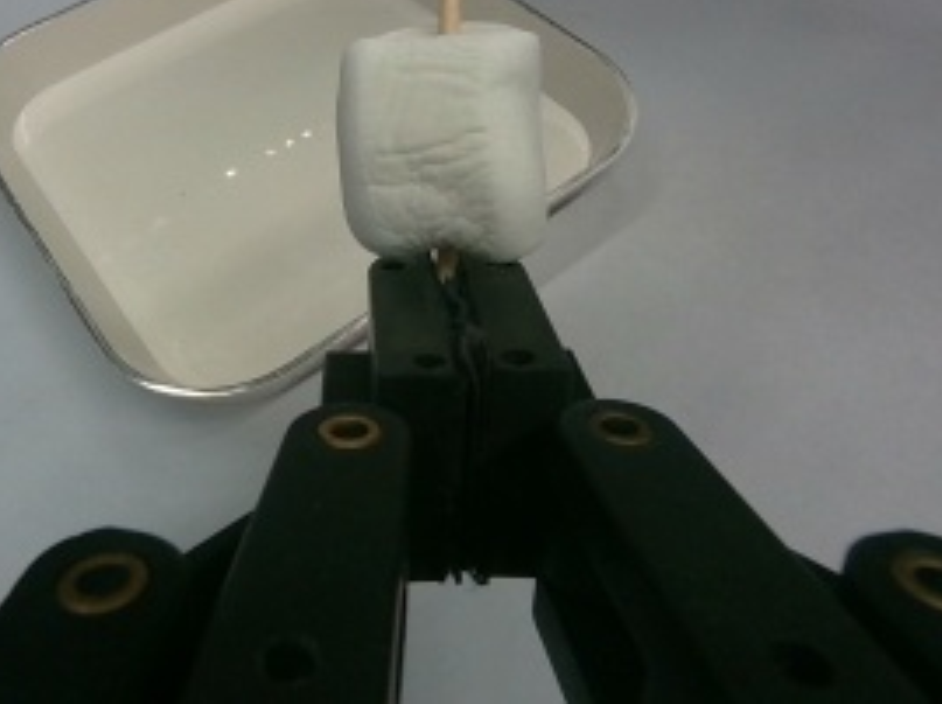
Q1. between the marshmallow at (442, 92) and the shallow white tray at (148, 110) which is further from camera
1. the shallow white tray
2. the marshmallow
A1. 1

